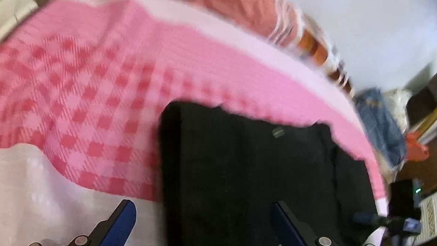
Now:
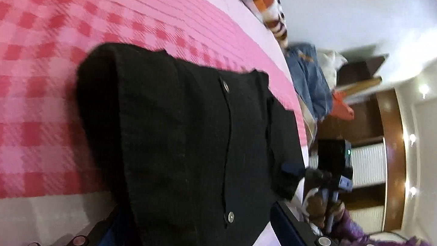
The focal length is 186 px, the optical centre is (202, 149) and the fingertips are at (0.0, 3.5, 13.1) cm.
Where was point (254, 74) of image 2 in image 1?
[315, 126]
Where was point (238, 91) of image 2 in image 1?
[294, 140]
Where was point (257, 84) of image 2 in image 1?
[319, 135]
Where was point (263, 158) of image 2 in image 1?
[326, 202]
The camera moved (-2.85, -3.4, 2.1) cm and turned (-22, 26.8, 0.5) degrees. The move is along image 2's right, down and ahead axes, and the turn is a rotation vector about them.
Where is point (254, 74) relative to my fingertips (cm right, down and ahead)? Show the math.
Match in image 1: (315, 126)
Lens distortion: too large to triangulate
Depth by eye ≈ 29.3 cm
Right of the camera ≈ 9.0 cm
Down from the camera ≈ -13.0 cm
From the fingertips = (right, down, depth) − fingertips = (9.0, -13.0, 29.3) − (0.0, 3.5, 13.1) = (9.0, -16.5, 16.2) cm
Is that point where the fingertips would close? no
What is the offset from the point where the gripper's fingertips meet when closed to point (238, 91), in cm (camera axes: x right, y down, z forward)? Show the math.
Match in image 1: (294, 140)
Lens distortion: too large to triangulate
Depth by eye ≈ 18.0 cm
Right of the camera ≈ 3.7 cm
Down from the camera ≈ -5.9 cm
From the fingertips = (right, down, depth) − fingertips = (3.7, -5.9, 18.0) − (0.0, 3.5, 13.1) = (3.7, -9.4, 4.9) cm
Is that point where the fingertips would close? no
